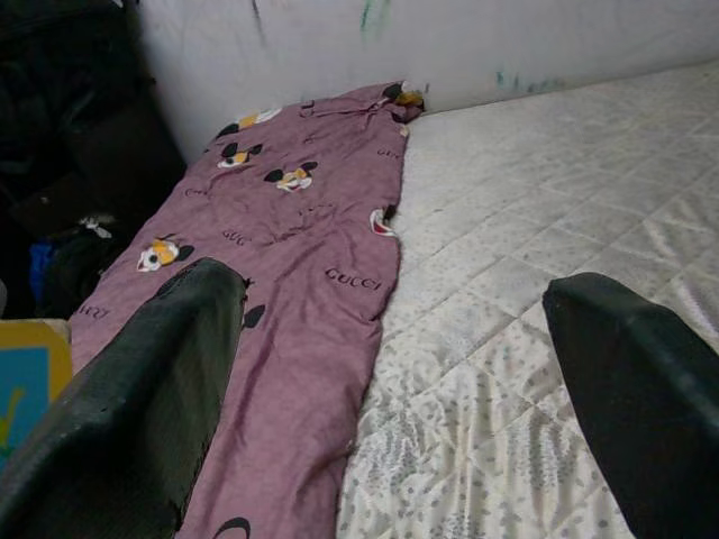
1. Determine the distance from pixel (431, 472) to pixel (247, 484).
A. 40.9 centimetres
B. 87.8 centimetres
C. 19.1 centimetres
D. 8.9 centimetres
C
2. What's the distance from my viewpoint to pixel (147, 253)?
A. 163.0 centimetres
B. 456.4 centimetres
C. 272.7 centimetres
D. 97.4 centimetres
D
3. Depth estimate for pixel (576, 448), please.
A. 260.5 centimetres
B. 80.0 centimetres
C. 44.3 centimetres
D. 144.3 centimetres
C
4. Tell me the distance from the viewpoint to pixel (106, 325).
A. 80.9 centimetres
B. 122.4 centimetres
A
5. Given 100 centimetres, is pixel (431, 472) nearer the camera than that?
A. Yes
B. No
A
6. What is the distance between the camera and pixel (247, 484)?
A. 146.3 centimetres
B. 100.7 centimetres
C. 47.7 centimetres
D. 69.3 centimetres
C
